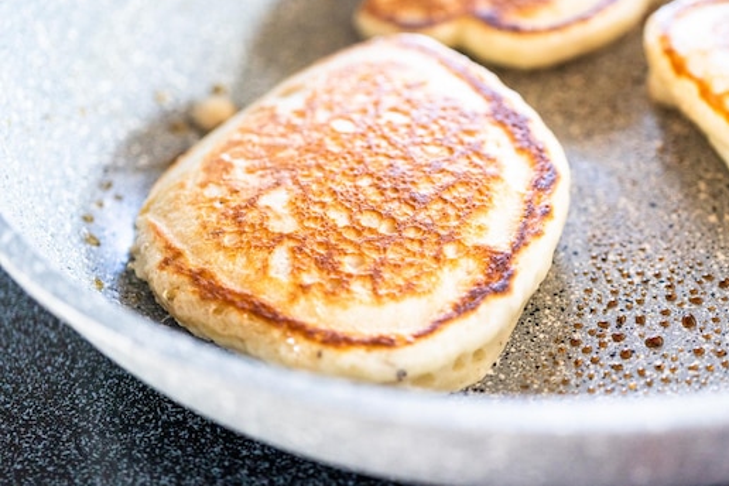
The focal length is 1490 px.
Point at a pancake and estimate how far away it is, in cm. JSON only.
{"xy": [362, 218], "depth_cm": 33.6}
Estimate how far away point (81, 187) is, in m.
0.367
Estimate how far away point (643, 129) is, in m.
0.393
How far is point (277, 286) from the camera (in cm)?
32.2
